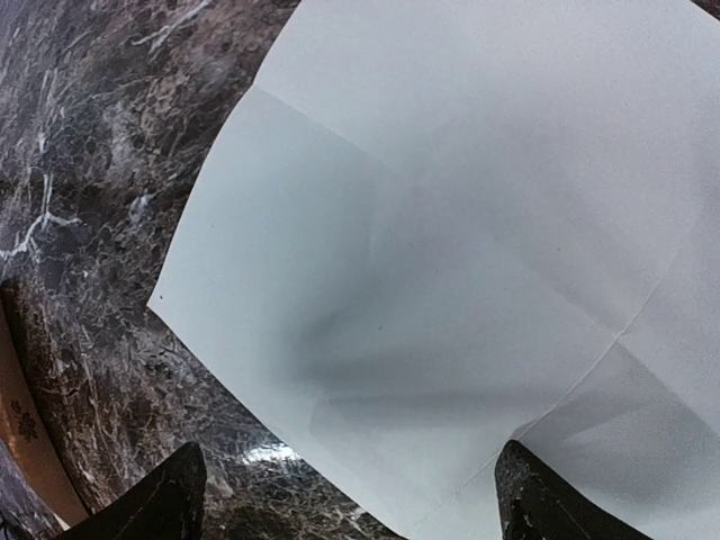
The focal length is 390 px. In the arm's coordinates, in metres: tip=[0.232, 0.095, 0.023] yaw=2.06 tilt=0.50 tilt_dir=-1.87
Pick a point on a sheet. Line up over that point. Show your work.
Sheet: pixel (441, 253)
Spot straight below the gripper: (371, 437)
Error right in the picture ≈ 0.018 m
Error up in the picture ≈ 0.055 m
Picture right, in the arm's axes = (cos(yaw), sin(yaw)) = (cos(2.06), sin(2.06)) = (-0.470, 0.883)
Picture up, in the arm's axes = (-sin(yaw), cos(yaw)) = (-0.883, -0.470)
Move = error right × picture right + error up × picture up = 0.018 × (-0.470, 0.883) + 0.055 × (-0.883, -0.470) = (-0.057, -0.010) m
Goal = tip + move = (0.232, 0.095) + (-0.057, -0.010) = (0.175, 0.085) m
Length of the move = √((-0.057)² + (-0.010)²) = 0.058 m
Already lined up (within 0.02 m)? 0.058 ≥ 0.02, so no
